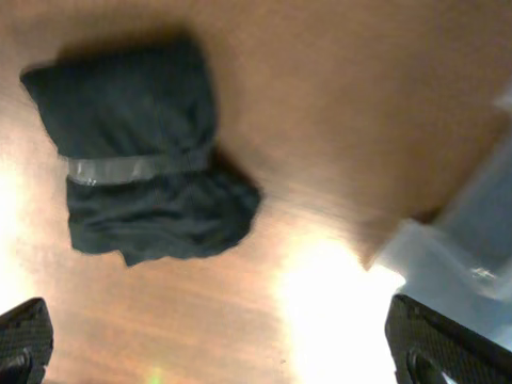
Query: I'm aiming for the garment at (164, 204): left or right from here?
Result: left
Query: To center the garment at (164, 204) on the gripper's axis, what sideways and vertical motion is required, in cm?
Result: 3.9 to the left; 3.9 down
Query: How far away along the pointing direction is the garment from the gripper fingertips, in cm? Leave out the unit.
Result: 13.9
